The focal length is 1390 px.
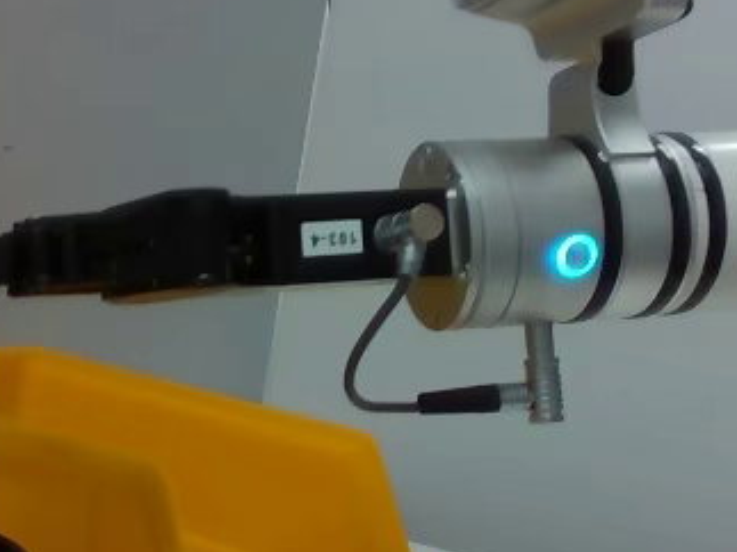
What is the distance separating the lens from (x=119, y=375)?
1.975ft

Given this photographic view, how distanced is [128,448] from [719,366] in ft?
1.483

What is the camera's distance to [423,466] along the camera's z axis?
0.923 meters

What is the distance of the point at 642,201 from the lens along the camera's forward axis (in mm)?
427

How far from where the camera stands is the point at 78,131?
68.3 cm

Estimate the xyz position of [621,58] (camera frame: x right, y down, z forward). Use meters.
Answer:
(0.078, -0.067, 0.439)

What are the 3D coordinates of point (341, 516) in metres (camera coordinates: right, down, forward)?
(-0.011, 0.094, 0.539)

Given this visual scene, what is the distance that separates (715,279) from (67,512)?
219 millimetres

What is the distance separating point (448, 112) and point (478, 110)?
0.063 ft

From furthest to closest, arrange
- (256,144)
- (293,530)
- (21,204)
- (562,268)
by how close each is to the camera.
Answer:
(256,144), (21,204), (293,530), (562,268)

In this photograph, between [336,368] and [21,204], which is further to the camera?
[336,368]

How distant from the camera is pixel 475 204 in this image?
1.331 ft

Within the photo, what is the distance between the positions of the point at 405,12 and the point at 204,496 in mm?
447

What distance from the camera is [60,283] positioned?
38.6cm

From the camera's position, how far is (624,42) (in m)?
0.437

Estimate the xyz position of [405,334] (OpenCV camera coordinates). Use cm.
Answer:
(2.4, 3.9, 92.4)

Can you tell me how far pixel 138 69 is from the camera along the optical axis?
2.378 ft

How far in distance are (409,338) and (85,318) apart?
271 millimetres

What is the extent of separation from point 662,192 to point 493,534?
524 mm

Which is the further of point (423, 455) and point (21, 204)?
point (423, 455)

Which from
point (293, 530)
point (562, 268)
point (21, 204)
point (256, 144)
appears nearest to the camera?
point (562, 268)

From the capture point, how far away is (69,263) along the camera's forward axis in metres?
0.383

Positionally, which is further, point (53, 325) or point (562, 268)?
point (53, 325)
